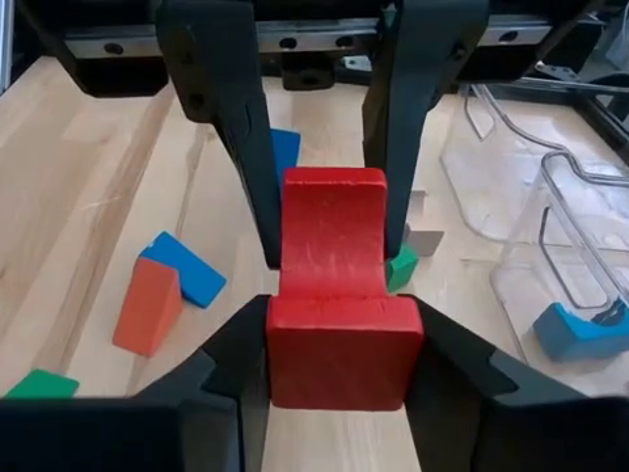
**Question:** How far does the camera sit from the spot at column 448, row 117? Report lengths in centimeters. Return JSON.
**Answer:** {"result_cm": 54.1}

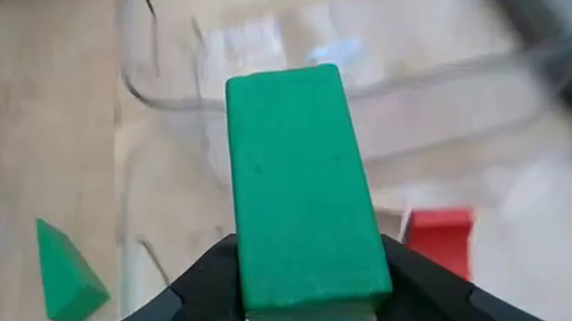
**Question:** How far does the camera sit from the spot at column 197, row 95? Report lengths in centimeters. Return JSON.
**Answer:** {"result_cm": 31.7}

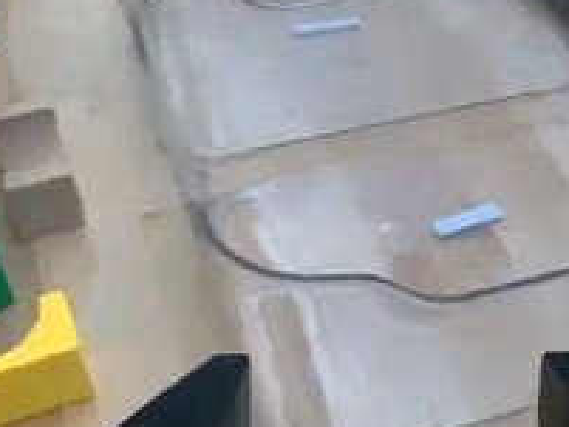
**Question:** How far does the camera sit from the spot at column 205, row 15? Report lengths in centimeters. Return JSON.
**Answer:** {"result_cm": 52.5}

